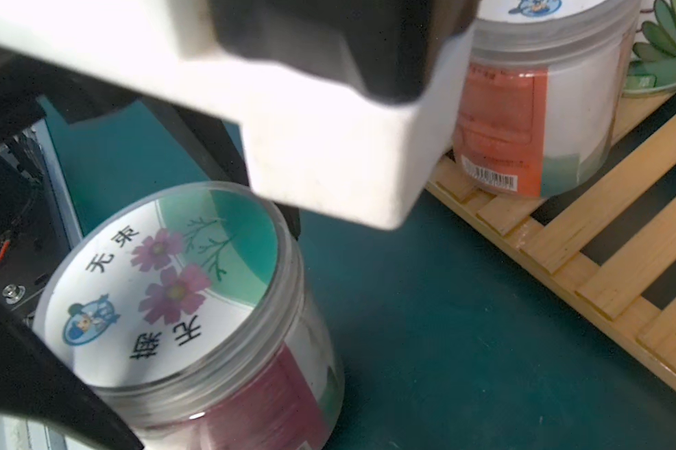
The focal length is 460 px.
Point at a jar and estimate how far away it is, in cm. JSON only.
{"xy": [180, 320], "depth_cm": 15.1}
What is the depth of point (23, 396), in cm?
11.3
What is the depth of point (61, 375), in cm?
12.0
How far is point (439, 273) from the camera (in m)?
0.253
